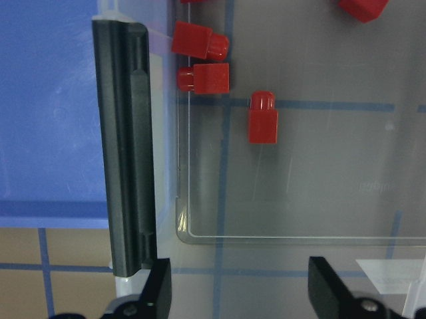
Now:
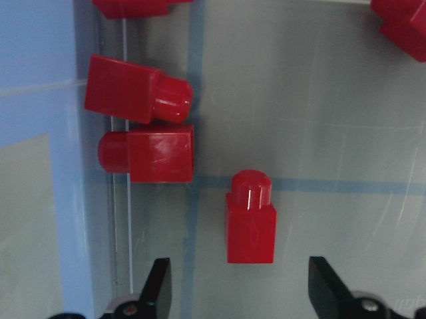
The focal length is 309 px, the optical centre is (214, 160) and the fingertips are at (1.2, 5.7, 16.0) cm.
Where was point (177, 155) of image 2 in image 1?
[221, 78]
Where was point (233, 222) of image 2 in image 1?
[252, 117]
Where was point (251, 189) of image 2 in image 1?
[262, 97]
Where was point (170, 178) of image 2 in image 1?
[217, 91]
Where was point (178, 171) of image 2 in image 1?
[221, 87]
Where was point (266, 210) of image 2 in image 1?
[271, 110]
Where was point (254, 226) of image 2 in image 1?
[264, 119]
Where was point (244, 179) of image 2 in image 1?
[258, 93]
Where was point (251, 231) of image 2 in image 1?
[263, 122]
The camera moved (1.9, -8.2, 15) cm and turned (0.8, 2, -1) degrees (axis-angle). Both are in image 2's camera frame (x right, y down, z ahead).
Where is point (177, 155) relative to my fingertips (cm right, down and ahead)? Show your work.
In image 1: (221, 78)
Lens distortion: small
Without the rotation = (221, 78) rotated by (-0.8, -2, 1) degrees = (212, 83)
Disparity in y = 83 - 155 = -72 px
Pixels from centre = 83 - 160 = -77 px
Depth = (focal length * move down - pixels from centre * move ahead) / disparity = (309 * (-8.2) - (-77) * 15) / (-72) = (-2533.8 - (-1155)) / (-72) = -1378.8 / (-72) = 19.1 cm
Right of the camera = (x - centre x) * depth / focal length = (177 - 214) * 19.1 / 309 = -2.3 cm
Down from the camera = (y - centre y) * depth / focal length = (155 - 160) * 19.1 / 309 = -0.3 cm
From the fingertips = (right, down, depth) - fingertips = (-2.3, -0.3, 19.1) - (1.2, 5.7, 16.0) = (-3.5, -6.0, 3.1) cm
Would the fingertips close on that exact spot? no
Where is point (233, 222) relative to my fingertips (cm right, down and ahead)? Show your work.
In image 1: (252, 117)
Lens distortion: small
Without the rotation = (252, 117) rotated by (-0.8, -2, 1) degrees = (242, 122)
Disparity in y = 122 - 222 = -100 px
Pixels from centre = 122 - 160 = -38 px
Depth = (focal length * move down - pixels from centre * move ahead) / disparity = (309 * (-8.2) - (-38) * 15) / (-100) = (-2533.8 - (-570)) / (-100) = -1963.8 / (-100) = 19.6 cm
Right of the camera = (x - centre x) * depth / focal length = (233 - 214) * 19.6 / 309 = 1.2 cm
Down from the camera = (y - centre y) * depth / focal length = (222 - 160) * 19.6 / 309 = 3.9 cm
From the fingertips = (right, down, depth) - fingertips = (1.2, 3.9, 19.6) - (1.2, 5.7, 16.0) = (0.0, -1.8, 3.6) cm
Would the fingertips close on that exact spot? no
